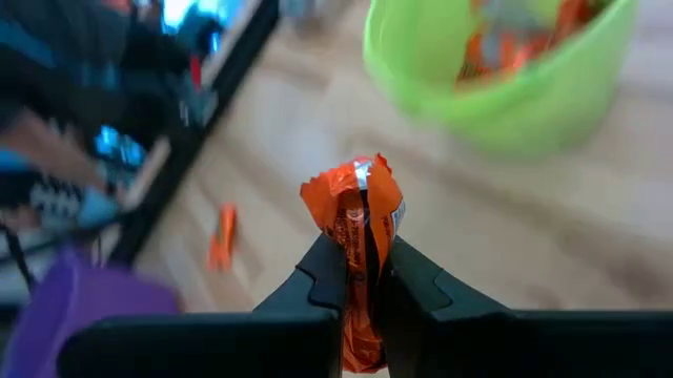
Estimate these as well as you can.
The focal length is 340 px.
Could you estimate how far the surface at column 639, row 289 is from the camera? (Unit: centimetres) Just the number.
Answer:
18.5
Tell me whether the surface at column 304, row 47 is closer to the camera than the surface at column 206, row 309. Yes or no?
Answer:
no
Report the depth value at the surface at column 587, row 235. (Unit: centimetres) Just the number.
Answer:
20.7
